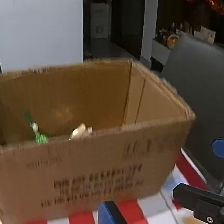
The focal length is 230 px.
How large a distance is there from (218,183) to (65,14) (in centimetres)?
117.3

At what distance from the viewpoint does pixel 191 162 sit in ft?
1.314

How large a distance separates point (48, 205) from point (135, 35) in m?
2.983

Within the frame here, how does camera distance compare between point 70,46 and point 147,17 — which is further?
point 147,17

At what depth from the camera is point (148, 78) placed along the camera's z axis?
1.061 feet

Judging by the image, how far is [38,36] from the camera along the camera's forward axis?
1.275 metres

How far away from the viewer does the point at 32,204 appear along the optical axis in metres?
0.222

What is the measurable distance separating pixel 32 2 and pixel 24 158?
1.230 meters

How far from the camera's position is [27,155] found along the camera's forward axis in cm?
17.6

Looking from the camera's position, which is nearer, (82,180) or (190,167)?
(82,180)

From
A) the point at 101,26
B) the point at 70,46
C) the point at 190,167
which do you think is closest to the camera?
the point at 190,167

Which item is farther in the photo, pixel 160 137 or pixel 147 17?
pixel 147 17

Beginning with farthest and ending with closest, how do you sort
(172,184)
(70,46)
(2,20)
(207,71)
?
(70,46) → (2,20) → (207,71) → (172,184)

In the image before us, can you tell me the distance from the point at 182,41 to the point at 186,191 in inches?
28.40

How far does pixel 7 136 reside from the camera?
0.322 meters

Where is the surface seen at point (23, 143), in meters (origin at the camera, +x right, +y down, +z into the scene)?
(-0.141, 0.049, 0.342)

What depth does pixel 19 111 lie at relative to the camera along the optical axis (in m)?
0.308

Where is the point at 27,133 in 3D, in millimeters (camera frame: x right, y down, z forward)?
(-131, 32, 335)

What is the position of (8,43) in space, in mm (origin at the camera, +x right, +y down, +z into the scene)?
(-586, -426, 1213)

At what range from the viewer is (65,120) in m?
0.352

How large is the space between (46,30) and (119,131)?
1.244 meters

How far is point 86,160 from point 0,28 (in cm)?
122.9

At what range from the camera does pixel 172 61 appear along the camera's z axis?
2.632ft
